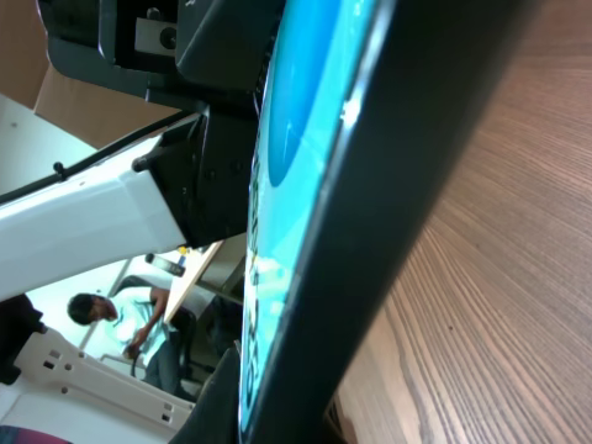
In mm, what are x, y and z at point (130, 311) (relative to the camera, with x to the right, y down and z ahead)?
(-1158, 624, 2696)

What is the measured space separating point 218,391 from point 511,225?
0.424m

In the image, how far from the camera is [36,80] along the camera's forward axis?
74.9 centimetres

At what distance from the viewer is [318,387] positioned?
0.052 metres

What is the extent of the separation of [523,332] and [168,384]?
2.375 meters

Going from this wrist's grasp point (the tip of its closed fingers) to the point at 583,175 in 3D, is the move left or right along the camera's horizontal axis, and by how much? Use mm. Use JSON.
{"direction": "right", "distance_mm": 268}

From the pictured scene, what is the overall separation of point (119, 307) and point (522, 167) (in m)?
2.819

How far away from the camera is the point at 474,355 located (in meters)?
0.387

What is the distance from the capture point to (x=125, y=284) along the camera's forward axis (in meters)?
2.845

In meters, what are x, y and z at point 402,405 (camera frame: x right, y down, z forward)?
(0.111, 0.192, 0.429)

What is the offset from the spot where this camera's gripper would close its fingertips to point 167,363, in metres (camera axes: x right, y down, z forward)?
(-0.785, 0.834, 2.300)

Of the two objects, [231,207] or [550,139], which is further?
[550,139]

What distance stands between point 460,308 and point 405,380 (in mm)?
97

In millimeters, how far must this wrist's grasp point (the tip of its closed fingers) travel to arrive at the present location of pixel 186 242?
133

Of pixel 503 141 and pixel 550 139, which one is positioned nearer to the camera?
pixel 550 139

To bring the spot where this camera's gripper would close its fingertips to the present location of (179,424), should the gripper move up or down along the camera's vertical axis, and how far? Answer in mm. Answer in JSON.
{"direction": "down", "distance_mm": 147}

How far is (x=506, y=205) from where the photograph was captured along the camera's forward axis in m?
0.440

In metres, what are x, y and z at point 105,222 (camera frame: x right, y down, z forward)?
(-0.104, 0.000, 0.209)

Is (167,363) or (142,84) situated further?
(167,363)

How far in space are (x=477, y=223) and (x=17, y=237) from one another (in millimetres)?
436

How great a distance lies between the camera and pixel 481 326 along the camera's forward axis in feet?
1.293

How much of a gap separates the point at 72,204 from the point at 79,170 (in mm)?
28

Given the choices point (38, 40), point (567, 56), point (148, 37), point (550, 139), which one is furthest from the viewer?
point (38, 40)

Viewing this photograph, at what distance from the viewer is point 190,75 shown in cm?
9.4

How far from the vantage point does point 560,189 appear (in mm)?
394

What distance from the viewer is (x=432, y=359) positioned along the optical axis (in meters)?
0.424

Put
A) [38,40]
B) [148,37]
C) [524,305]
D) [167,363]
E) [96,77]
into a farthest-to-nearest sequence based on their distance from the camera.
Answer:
1. [167,363]
2. [38,40]
3. [524,305]
4. [96,77]
5. [148,37]
